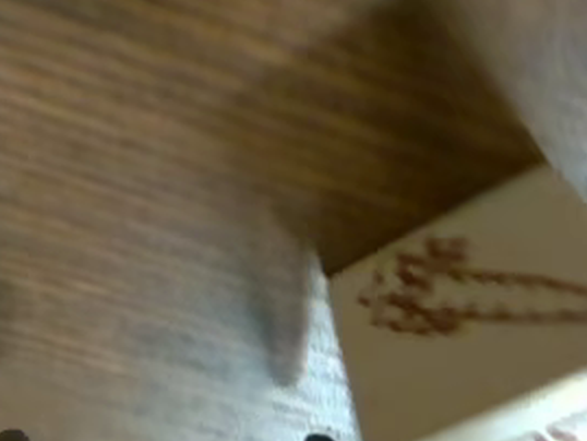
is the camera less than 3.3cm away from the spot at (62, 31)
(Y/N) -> N
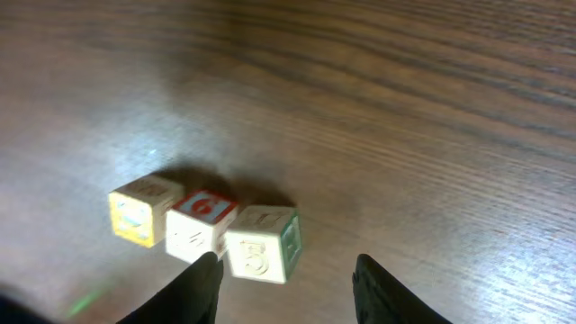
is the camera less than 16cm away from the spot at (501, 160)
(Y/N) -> Y
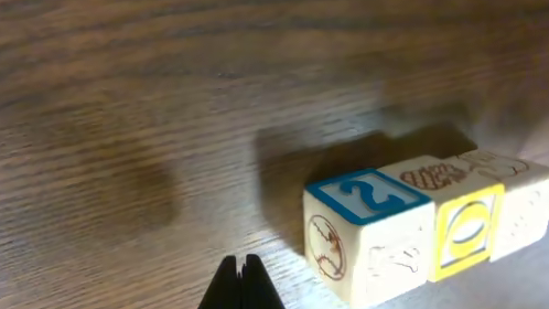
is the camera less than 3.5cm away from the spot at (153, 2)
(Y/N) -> N
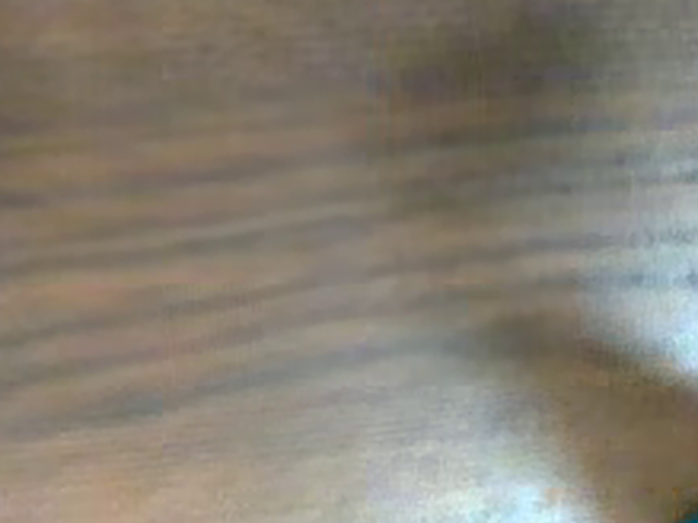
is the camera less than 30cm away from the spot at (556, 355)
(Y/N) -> Y
